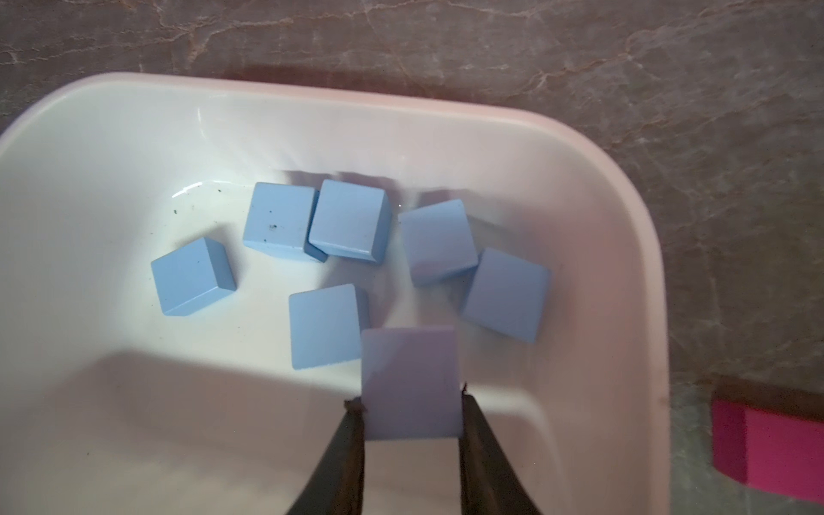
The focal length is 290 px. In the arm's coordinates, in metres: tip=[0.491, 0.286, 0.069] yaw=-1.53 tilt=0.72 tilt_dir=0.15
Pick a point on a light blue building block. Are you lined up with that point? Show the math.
Light blue building block: at (411, 379)
Spot straight below the gripper: (408, 417)
Error right in the picture ~ 0.002 m
Error up in the picture ~ 0.012 m
Picture right, in the arm's axes = (cos(yaw), sin(yaw)) = (cos(-1.53), sin(-1.53)) = (0.041, -0.999)
Picture up, in the arm's axes = (-sin(yaw), cos(yaw)) = (0.999, 0.041)
Move = error right * picture right + error up * picture up = 0.002 * (0.041, -0.999) + 0.012 * (0.999, 0.041) = (0.012, -0.002) m
Target = tip + move = (0.491, 0.286) + (0.012, -0.002) = (0.503, 0.284) m
Distance to move = sqrt(0.012**2 + (-0.002)**2) = 0.012 m
Lined up (within 0.02 m)? 0.012 < 0.02, so yes
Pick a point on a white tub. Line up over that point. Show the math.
White tub: at (134, 112)
Spot straight below the gripper: (408, 417)
Error right in the picture ~ -0.118 m
Error up in the picture ~ 0.108 m
Picture right, in the arm's axes = (cos(yaw), sin(yaw)) = (cos(-1.53), sin(-1.53)) = (0.041, -0.999)
Picture up, in the arm's axes = (-sin(yaw), cos(yaw)) = (0.999, 0.041)
Move = error right * picture right + error up * picture up = -0.118 * (0.041, -0.999) + 0.108 * (0.999, 0.041) = (0.103, 0.122) m
Target = tip + move = (0.491, 0.286) + (0.103, 0.122) = (0.594, 0.408) m
Distance to move = sqrt(0.103**2 + 0.122**2) = 0.160 m
Lined up before moving (within 0.02 m)? 0.160 >= 0.02, so no
